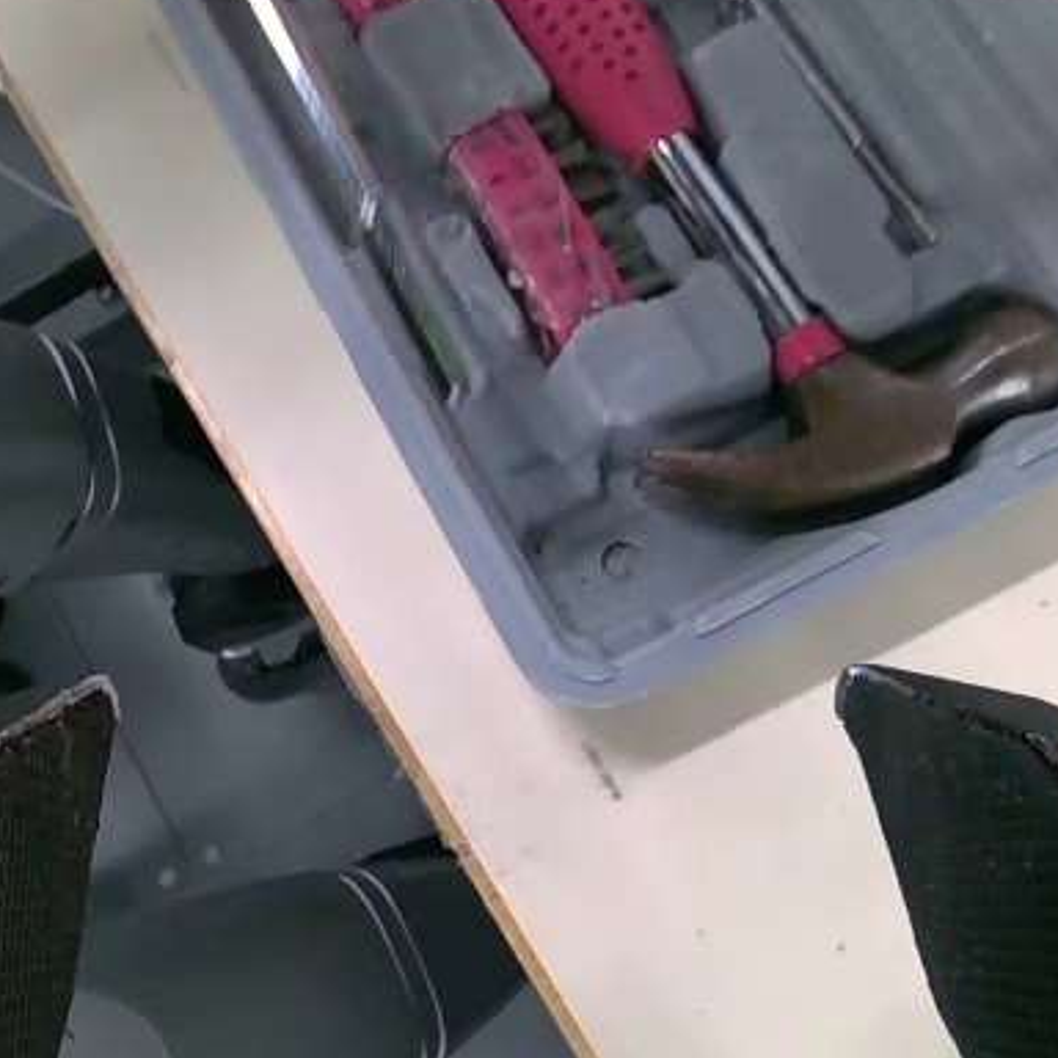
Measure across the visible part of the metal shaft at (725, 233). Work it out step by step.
True span ≈ 4.4 cm
Edge pixels: (657, 143), (795, 326)
Span in pixels = √((795 - 657)² + (326 - 143)²) = 229 px
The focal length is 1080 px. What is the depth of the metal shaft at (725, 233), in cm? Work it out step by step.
Distance = focal length × true span / span in pixels = 1080 × 4.4 / 229 = 20.8 cm
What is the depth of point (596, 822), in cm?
19.6
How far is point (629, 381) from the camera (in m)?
0.195
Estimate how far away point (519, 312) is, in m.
0.203
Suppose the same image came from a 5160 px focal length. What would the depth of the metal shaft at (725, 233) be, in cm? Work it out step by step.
Distance = focal length × true span / span in pixels = 5160 × 4.4 / 229 = 99.1 cm
